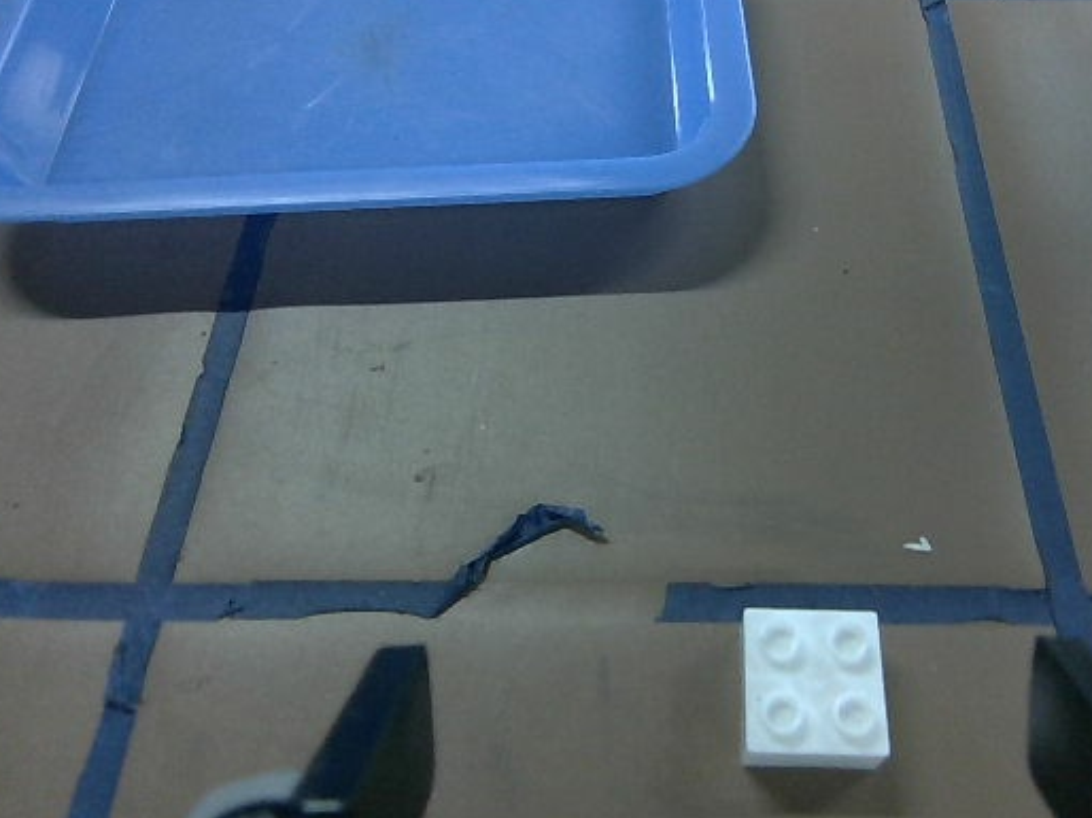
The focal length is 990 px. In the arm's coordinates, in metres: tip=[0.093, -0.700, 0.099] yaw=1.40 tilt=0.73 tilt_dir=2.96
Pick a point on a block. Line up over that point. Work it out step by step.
Block: pixel (814, 712)
Spot straight below the gripper: (704, 777)
Gap right in the picture: about 0.025 m
Gap up in the picture: about 0.009 m
Picture right, in the arm's axes = (cos(yaw), sin(yaw)) = (cos(1.40), sin(1.40)) = (0.170, 0.985)
Picture up, in the arm's axes = (-sin(yaw), cos(yaw)) = (-0.985, 0.170)
Move = gap right * picture right + gap up * picture up = 0.025 * (0.170, 0.985) + 0.009 * (-0.985, 0.170) = (-0.005, 0.026) m
Goal = tip + move = (0.093, -0.700) + (-0.005, 0.026) = (0.088, -0.674) m
Distance to move = sqrt((-0.005)^2 + 0.026^2) = 0.026 m
Lined up already (within 0.02 m)? 0.026 >= 0.02, so no
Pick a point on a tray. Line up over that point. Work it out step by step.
Tray: pixel (268, 3)
Spot straight below the gripper: (704, 777)
Gap right in the picture: about -0.160 m
Gap up in the picture: about 0.282 m
Picture right, in the arm's axes = (cos(yaw), sin(yaw)) = (cos(1.40), sin(1.40)) = (0.170, 0.985)
Picture up, in the arm's axes = (-sin(yaw), cos(yaw)) = (-0.985, 0.170)
Move = gap right * picture right + gap up * picture up = -0.160 * (0.170, 0.985) + 0.282 * (-0.985, 0.170) = (-0.305, -0.110) m
Goal = tip + move = (0.093, -0.700) + (-0.305, -0.110) = (-0.212, -0.810) m
Distance to move = sqrt((-0.305)^2 + (-0.110)^2) = 0.324 m
Lined up already (within 0.02 m)? 0.324 >= 0.02, so no
